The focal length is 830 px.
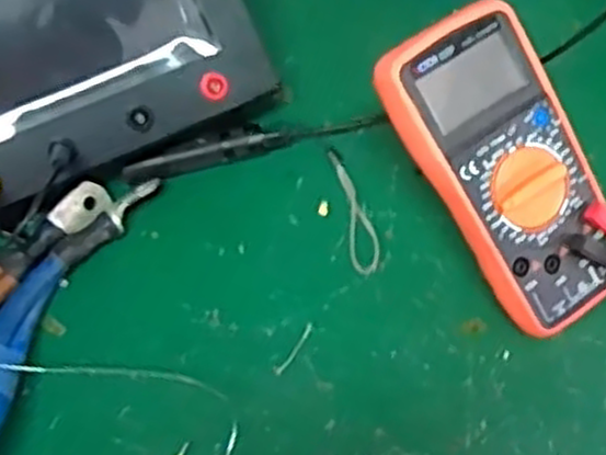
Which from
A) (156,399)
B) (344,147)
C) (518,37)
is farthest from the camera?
(344,147)

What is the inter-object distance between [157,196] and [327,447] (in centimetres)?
19.2

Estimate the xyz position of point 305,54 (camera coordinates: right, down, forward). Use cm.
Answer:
(0.4, -11.6, 58.4)

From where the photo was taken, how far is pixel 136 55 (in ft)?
1.62

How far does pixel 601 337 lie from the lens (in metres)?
0.44

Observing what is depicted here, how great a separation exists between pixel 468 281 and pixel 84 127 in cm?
22.8

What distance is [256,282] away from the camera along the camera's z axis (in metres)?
0.50

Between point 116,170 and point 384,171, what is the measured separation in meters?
0.16

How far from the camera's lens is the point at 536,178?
16.63 inches

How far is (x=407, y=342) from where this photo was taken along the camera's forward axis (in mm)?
463

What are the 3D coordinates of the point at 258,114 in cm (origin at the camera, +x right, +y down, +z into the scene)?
(-2.5, -7.0, 54.6)

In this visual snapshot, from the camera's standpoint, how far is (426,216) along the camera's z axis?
504 millimetres

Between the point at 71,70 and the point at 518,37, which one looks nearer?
the point at 518,37

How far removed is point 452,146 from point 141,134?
18.5cm

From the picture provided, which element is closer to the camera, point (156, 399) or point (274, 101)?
point (156, 399)

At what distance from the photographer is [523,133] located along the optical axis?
0.42 metres

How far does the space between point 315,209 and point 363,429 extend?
5.57 inches

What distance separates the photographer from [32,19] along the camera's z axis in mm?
482

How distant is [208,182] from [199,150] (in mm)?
20

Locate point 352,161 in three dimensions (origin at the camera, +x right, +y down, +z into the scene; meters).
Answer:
(0.032, -0.041, 0.527)

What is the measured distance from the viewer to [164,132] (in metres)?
0.51

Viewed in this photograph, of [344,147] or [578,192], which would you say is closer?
[578,192]

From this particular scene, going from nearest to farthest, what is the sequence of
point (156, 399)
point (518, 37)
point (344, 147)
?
point (518, 37), point (156, 399), point (344, 147)
